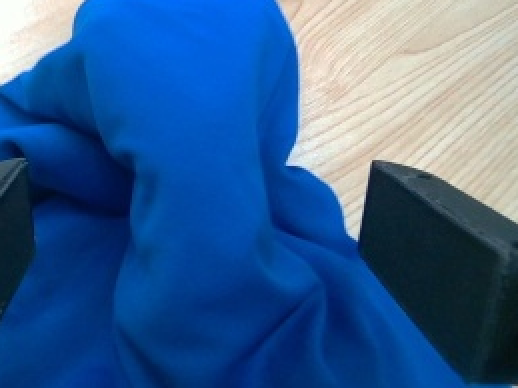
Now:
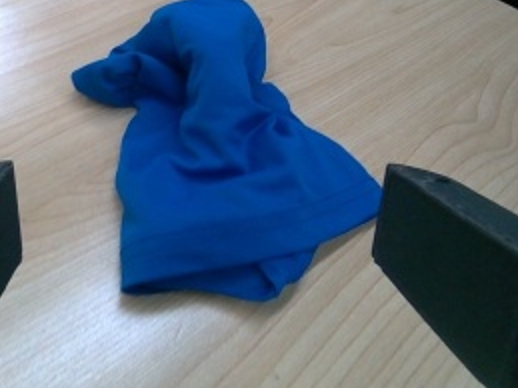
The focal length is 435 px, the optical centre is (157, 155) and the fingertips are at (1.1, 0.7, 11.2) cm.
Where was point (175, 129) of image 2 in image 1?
[105, 284]
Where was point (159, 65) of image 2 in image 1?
[69, 145]
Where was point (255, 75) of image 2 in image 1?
[275, 154]
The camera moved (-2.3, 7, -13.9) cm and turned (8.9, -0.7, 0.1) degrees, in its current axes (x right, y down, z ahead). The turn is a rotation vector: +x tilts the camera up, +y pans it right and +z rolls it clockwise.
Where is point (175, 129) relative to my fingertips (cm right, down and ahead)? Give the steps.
Match in image 1: (105, 284)
Lens distortion: small
With the camera's turn undone = (105, 284) rotated by (-8.9, 0.7, -0.1) degrees = (108, 362)
Disparity in y = 362 - 129 = 233 px
Pixels from centre = 362 - 155 = 207 px
Depth = (focal length × move down - pixels from centre × move ahead) / disparity = (435 × 7 - 207 × (-13.9)) / 233 = (3045 - (-2877.3)) / 233 = 5922.3 / 233 = 25.4 cm
Right of the camera = (x - centre x) × depth / focal length = (175 - 157) × 25.4 / 435 = 1.1 cm
Down from the camera = (y - centre y) × depth / focal length = (129 - 155) × 25.4 / 435 = -1.5 cm
Offset = (right, down, depth) - fingertips = (1.1, -1.5, 25.4) - (1.1, 0.7, 11.2) = (0.0, -2.2, 14.2) cm
Would the fingertips close on that exact spot? no
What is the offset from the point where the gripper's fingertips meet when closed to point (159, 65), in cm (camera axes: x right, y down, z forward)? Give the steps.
Match in image 1: (69, 145)
Lens distortion: small
With the camera's turn undone = (69, 145) rotated by (-8.9, 0.7, -0.1) degrees = (74, 213)
Disparity in y = 213 - 65 = 148 px
Pixels from centre = 213 - 155 = 58 px
Depth = (focal length × move down - pixels from centre × move ahead) / disparity = (435 × 7 - 58 × (-13.9)) / 148 = (3045 - (-806.2)) / 148 = 3851.2 / 148 = 26.0 cm
Right of the camera = (x - centre x) × depth / focal length = (159 - 157) × 26.0 / 435 = 0.1 cm
Down from the camera = (y - centre y) × depth / focal length = (65 - 155) × 26.0 / 435 = -5.4 cm
Offset = (right, down, depth) - fingertips = (0.1, -5.4, 26.0) - (1.1, 0.7, 11.2) = (-1.0, -6.1, 14.8) cm
Would the fingertips close on that exact spot? no
